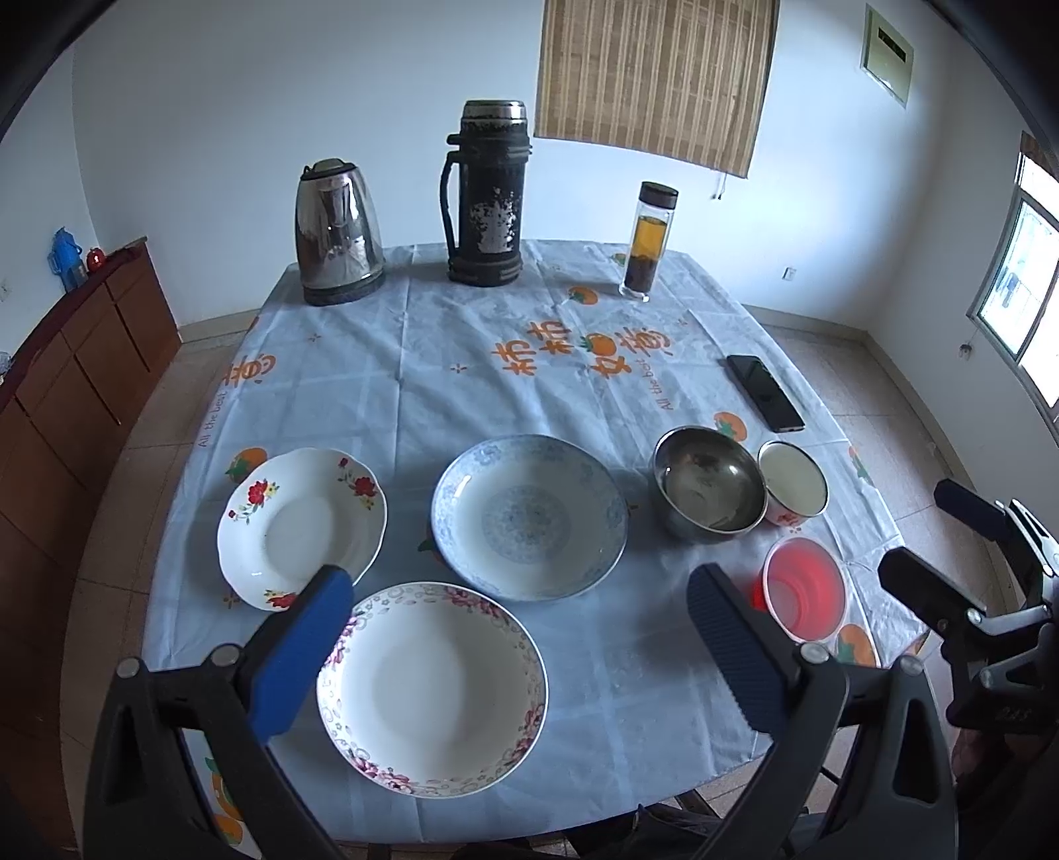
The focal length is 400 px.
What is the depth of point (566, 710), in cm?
27.4
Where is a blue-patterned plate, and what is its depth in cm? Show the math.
Position in the image: (527, 515)
Edge pixels: (431, 517), (627, 517)
Apparent size = 627 - 431 = 196 px
Actual size ~ 17.8 cm
Depth = focal length * actual size / apparent size = 400 * 17.8 / 196 = 36.3 cm
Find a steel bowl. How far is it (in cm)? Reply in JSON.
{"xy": [707, 488], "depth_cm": 38.7}
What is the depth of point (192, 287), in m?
1.62
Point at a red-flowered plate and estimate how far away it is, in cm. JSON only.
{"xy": [310, 509], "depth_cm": 36.8}
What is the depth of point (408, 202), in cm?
160.9
